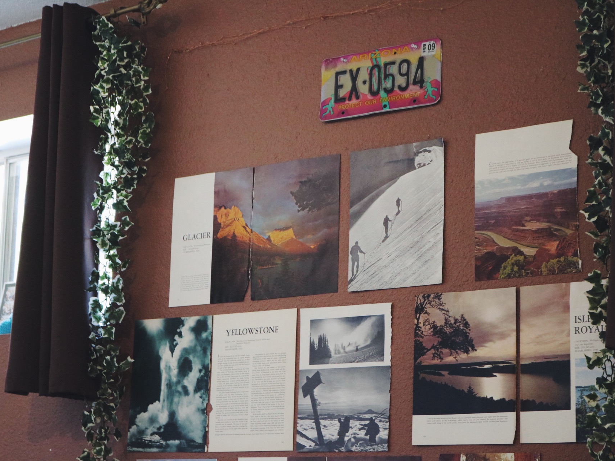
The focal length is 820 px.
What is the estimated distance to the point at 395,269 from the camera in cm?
255

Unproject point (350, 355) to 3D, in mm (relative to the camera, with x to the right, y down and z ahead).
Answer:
(132, 386, 2544)

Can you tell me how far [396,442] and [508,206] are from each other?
770mm

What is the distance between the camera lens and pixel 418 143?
8.54ft

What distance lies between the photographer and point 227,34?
121 inches

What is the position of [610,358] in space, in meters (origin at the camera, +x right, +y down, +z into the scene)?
(0.79, 0.33, 2.15)

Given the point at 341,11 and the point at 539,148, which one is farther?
the point at 341,11

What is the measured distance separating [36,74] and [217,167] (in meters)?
1.04

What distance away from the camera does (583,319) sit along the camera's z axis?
2256 mm

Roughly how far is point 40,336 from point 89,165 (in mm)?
640

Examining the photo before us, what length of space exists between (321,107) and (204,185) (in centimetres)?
51

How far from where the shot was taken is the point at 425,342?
8.03ft

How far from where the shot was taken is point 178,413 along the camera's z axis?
2751 millimetres

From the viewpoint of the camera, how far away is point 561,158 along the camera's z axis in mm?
2391

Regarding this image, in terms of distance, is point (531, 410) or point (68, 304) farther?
point (68, 304)

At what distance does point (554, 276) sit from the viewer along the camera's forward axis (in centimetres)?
233

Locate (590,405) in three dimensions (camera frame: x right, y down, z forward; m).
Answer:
(0.75, 0.46, 2.17)

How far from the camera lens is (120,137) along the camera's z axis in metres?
3.02

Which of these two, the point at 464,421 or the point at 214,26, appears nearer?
the point at 464,421

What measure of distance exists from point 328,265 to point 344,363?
1.05 ft

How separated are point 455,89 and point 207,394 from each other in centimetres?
128
